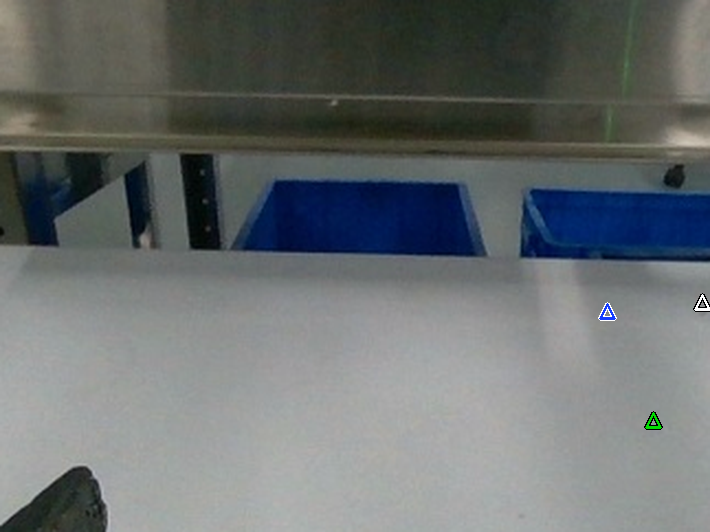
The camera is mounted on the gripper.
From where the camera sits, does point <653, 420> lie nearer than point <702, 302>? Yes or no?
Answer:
Yes.
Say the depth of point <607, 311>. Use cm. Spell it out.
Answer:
Fifty centimetres.
